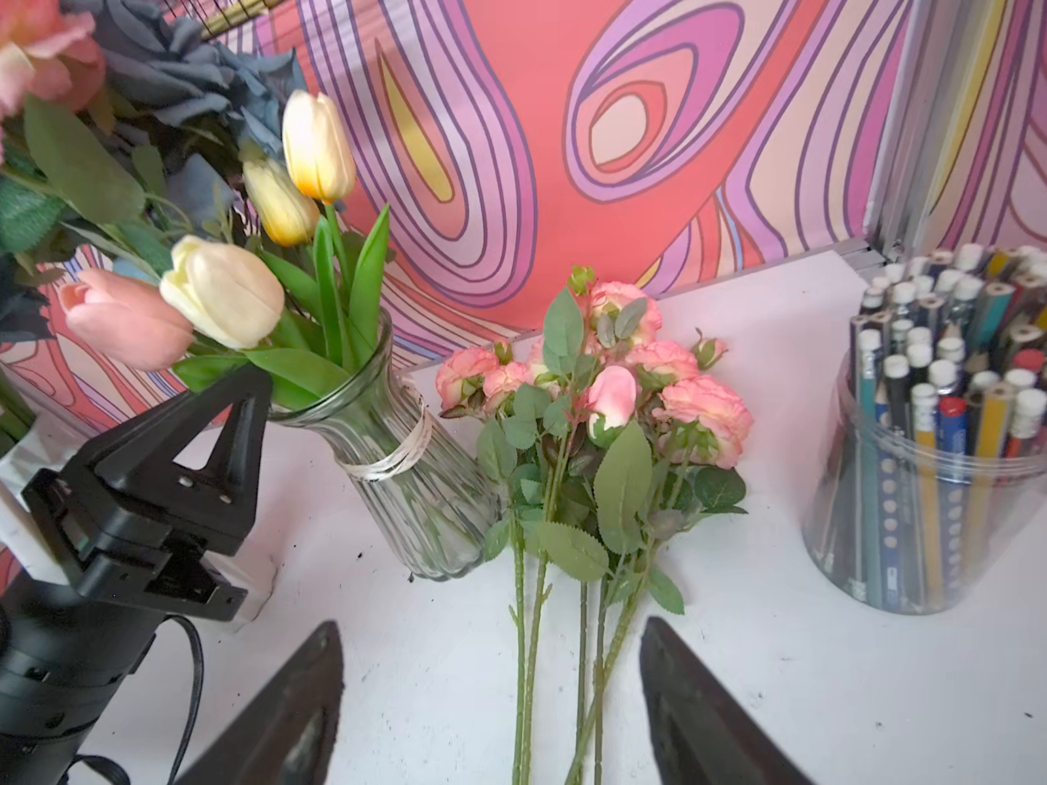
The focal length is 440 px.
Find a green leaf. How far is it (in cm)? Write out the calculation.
Position in the image: (91, 181)
Opposite edges: (51, 185), (99, 141)
Size in pixels = √((99 − 51)² + (185 − 141)²) = 65 px
True size ≈ 2.5 cm
Depth = focal length × true size ÷ size in pixels = 440 × 2.5 ÷ 65 = 16.9 cm
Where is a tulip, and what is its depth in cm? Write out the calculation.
Position in the image: (222, 287)
Opposite edges: (199, 330), (245, 250)
Size in pixels = √((245 − 199)² + (330 − 250)²) = 92 px
True size ≈ 3.7 cm
Depth = focal length × true size ÷ size in pixels = 440 × 3.7 ÷ 92 = 17.7 cm
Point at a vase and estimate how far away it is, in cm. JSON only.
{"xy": [431, 505], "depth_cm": 33.9}
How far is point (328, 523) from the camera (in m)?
0.49
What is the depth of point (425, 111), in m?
0.45
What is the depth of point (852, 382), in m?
0.20
